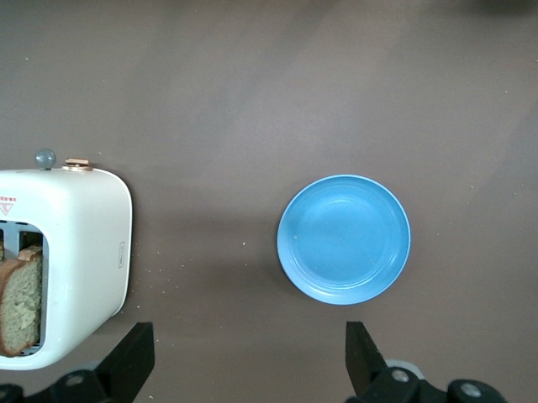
Prompt: If this photo were flipped left-to-right, on which side would the toaster appear, right or left?
A) left B) right
Response: B

Prompt: If the image is split into two equal columns numbered 0 and 1 from the left, which holds the toaster, column 1 or column 0?
A) column 0 B) column 1
Response: A

